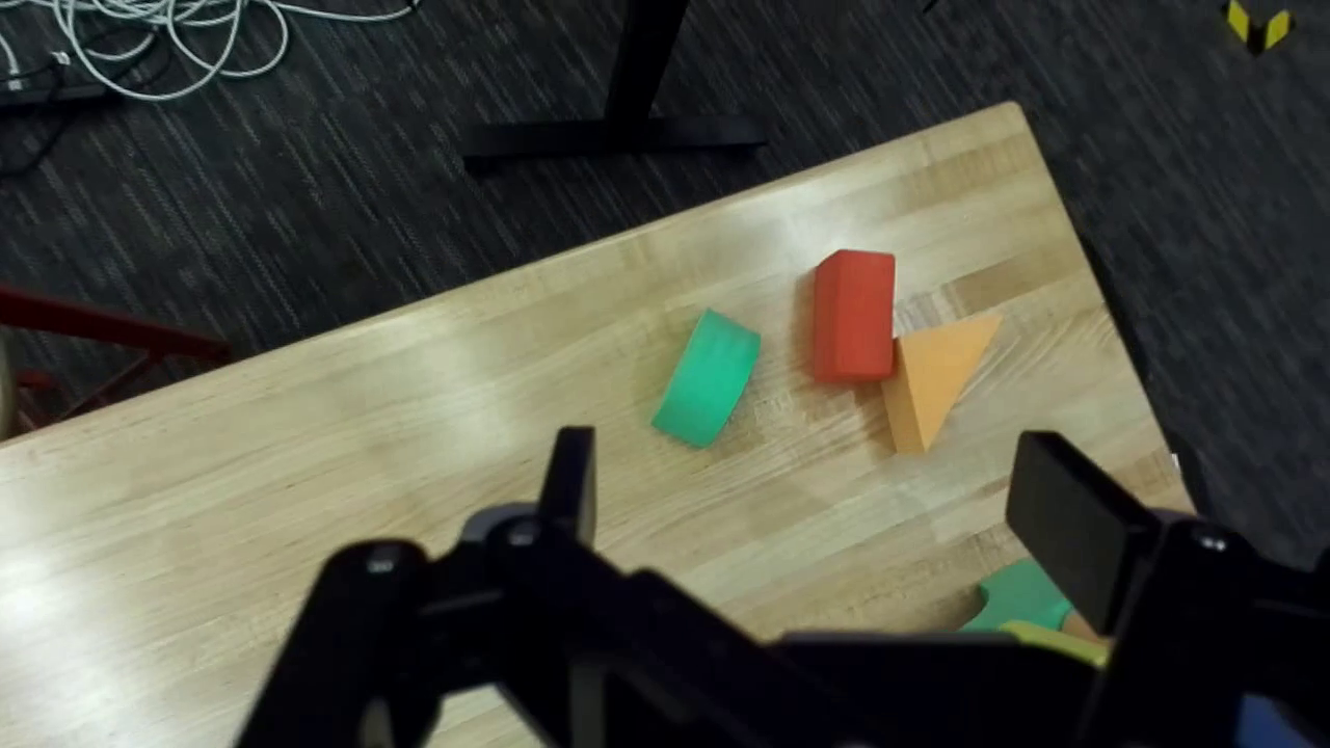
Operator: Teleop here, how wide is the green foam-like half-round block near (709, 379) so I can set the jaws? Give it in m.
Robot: 0.041 metres
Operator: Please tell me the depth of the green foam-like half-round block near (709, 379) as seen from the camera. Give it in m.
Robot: 0.436 metres
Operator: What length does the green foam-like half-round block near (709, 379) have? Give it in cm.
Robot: 7.8 centimetres
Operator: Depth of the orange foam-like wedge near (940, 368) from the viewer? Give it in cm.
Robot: 46.2 centimetres
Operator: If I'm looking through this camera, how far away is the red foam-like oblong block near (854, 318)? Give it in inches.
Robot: 17.9 inches
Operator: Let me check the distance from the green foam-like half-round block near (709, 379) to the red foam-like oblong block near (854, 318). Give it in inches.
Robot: 3.8 inches
